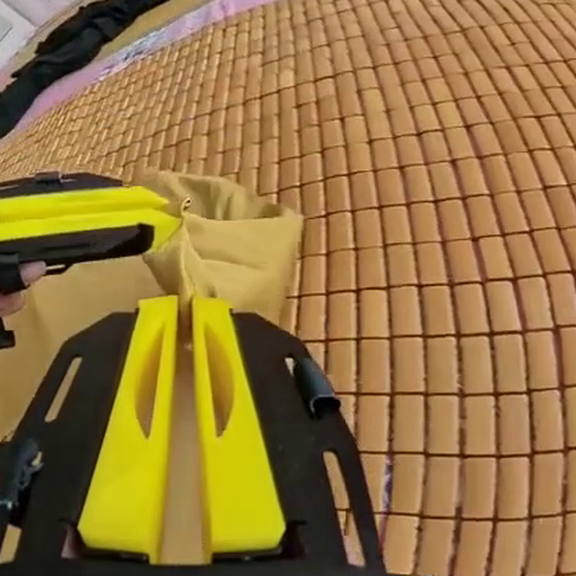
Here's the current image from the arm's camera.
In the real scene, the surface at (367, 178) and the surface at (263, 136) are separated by 5.7 inches, point to point.
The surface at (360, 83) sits 16.4 inches from the camera.
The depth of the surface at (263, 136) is 17.0 inches.
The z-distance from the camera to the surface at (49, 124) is 27.8 inches.
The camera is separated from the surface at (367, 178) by 14.1 inches.
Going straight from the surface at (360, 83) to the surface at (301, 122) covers 3.3 inches.
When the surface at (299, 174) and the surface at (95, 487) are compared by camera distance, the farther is the surface at (299, 174).
